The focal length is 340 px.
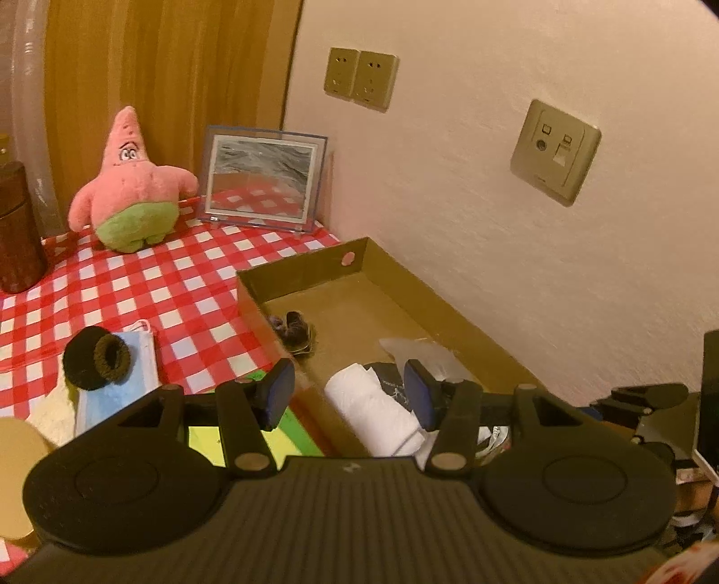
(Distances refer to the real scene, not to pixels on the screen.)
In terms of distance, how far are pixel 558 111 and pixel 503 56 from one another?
92mm

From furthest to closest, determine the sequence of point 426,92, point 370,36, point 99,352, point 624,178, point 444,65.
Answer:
point 370,36
point 426,92
point 444,65
point 99,352
point 624,178

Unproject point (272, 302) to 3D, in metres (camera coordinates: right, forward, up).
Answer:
(-0.105, 0.444, -0.024)

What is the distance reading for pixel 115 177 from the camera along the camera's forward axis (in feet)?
1.33

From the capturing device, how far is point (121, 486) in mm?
44

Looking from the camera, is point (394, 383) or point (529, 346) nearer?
point (394, 383)

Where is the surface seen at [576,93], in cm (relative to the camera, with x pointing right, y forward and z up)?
(22.6, 23.7, 19.0)

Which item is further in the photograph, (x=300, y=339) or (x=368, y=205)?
(x=368, y=205)

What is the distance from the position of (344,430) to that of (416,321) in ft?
0.77

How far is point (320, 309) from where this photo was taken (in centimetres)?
45.2

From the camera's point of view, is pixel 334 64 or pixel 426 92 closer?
pixel 426 92

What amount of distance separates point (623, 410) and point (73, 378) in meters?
0.51

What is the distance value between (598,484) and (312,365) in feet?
1.15

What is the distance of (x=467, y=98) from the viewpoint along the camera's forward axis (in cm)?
34.0

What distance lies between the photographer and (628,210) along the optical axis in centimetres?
23.5

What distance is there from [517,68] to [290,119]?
0.50 metres

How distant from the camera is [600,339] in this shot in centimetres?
28.9

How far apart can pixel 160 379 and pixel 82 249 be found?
327 millimetres

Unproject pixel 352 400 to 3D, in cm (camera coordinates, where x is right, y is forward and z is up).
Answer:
(0.2, 29.8, -10.7)

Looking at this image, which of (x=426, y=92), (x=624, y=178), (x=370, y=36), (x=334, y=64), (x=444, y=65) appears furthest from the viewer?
(x=334, y=64)

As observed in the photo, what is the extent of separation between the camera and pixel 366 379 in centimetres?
31.5

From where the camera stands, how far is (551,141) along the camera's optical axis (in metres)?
0.28

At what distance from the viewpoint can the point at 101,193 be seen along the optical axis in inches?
15.64
